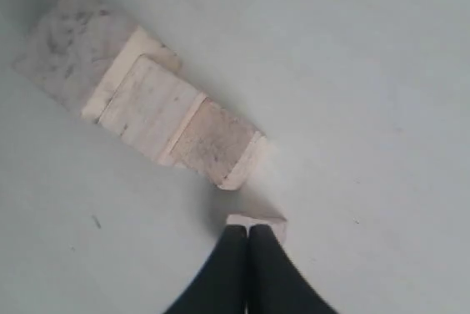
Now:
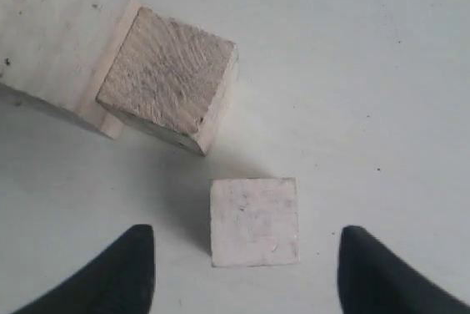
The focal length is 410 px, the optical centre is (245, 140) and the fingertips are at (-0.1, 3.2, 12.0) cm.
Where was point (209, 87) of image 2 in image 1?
[234, 157]
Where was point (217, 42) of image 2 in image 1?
[245, 128]
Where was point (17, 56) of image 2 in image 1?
[131, 124]
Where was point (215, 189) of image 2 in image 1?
[228, 220]
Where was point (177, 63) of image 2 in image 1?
[219, 138]
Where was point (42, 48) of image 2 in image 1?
[144, 121]
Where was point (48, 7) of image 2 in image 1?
[151, 96]
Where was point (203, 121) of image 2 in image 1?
[227, 178]
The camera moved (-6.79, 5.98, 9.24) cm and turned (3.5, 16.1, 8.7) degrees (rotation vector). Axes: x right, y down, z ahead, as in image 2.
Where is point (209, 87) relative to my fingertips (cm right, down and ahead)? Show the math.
Same point in image 1: (234, 157)
Lens distortion: small
Without the rotation = (234, 157) rotated by (-3.5, -16.1, -8.7) degrees = (120, 194)
Disparity in y = 194 − 87 = 107 px
Pixels from centre = 194 − 140 = 54 px
Depth = (focal length × move down − pixels from centre × move ahead) / disparity = (410 × 5.98 − 54 × 9.24) / 107 = (2451.8 − 498.96) / 107 = 1952.84 / 107 = 18.3 cm
Right of the camera = (x − centre x) × depth / focal length = (209 − 245) × 18.3 / 410 = -1.6 cm
Down from the camera = (y − centre y) × depth / focal length = (87 − 140) × 18.3 / 410 = -2.4 cm
Offset = (right, down, depth) − fingertips = (-1.6, -2.4, 18.3) − (-0.1, 3.2, 12.0) = (-1.5, -5.6, 6.3) cm
Is that point where the fingertips would close? no
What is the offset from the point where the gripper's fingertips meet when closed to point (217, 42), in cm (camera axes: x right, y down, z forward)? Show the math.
Same point in image 1: (245, 128)
Lens distortion: small
Without the rotation = (245, 128) rotated by (-3.5, -16.1, -8.7) degrees = (127, 162)
Disparity in y = 162 − 42 = 120 px
Pixels from centre = 162 − 140 = 22 px
Depth = (focal length × move down − pixels from centre × move ahead) / disparity = (410 × 5.98 − 22 × 9.24) / 120 = (2451.8 − 203.28) / 120 = 2248.52 / 120 = 18.7 cm
Right of the camera = (x − centre x) × depth / focal length = (217 − 245) × 18.7 / 410 = -1.3 cm
Down from the camera = (y − centre y) × depth / focal length = (42 − 140) × 18.7 / 410 = -4.5 cm
Offset = (right, down, depth) − fingertips = (-1.3, -4.5, 18.7) − (-0.1, 3.2, 12.0) = (-1.2, -7.7, 6.7) cm
Is that point where the fingertips would close? no
